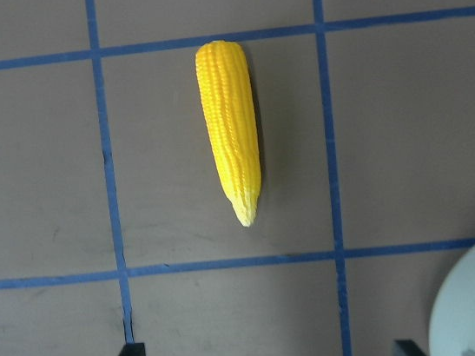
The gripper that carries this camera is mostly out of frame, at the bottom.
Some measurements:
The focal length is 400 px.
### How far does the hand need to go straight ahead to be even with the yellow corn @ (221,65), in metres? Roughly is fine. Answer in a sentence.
The forward distance from the fingertips along the gripper's axis to the yellow corn @ (221,65) is 0.24 m.

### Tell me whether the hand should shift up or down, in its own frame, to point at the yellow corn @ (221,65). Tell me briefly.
The gripper should go up.

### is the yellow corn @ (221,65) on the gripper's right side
Nope

